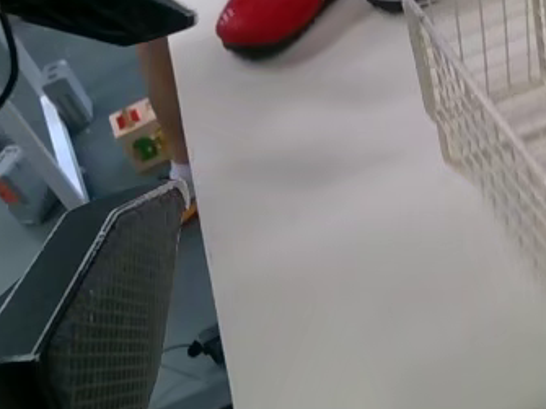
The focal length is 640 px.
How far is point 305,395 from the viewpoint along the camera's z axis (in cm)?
30.2

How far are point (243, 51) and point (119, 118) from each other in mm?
1137

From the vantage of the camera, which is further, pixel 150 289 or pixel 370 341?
pixel 370 341

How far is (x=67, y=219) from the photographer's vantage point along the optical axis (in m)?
0.083

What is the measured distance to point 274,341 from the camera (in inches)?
12.96

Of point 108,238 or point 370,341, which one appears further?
point 370,341

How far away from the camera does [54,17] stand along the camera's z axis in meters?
0.263

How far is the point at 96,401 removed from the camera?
7.3 cm

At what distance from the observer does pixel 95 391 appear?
7.3cm

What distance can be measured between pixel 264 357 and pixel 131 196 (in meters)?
0.248

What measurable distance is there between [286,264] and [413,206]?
0.079 metres

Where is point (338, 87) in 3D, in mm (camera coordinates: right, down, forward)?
(48, -86, 464)

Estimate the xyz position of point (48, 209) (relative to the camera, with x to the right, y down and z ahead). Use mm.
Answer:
(-548, 10, 1664)

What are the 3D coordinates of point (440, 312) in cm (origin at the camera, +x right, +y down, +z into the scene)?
(8.2, 5.2, 30.5)

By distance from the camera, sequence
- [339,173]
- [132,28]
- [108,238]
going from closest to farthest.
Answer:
[108,238], [132,28], [339,173]

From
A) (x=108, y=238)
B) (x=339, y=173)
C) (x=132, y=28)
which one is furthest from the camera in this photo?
(x=339, y=173)

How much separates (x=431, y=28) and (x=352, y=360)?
16.0 cm

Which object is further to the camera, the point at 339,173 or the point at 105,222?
the point at 339,173

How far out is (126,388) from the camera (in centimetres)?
8.0

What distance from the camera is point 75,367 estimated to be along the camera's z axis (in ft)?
0.227

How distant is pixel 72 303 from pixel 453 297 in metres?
0.264

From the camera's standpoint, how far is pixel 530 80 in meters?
0.384

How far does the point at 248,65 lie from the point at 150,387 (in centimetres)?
45.4
